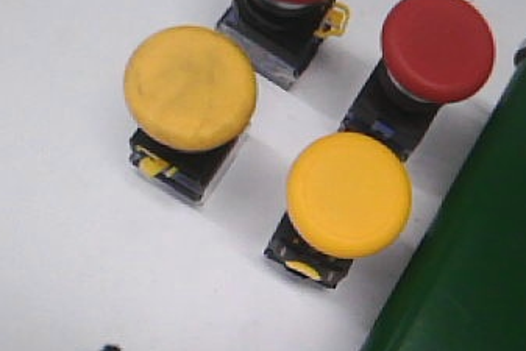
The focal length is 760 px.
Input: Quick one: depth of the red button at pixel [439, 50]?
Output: around 0.242 m
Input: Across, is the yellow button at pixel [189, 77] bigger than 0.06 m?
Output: no
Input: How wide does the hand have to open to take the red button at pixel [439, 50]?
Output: around 0.037 m
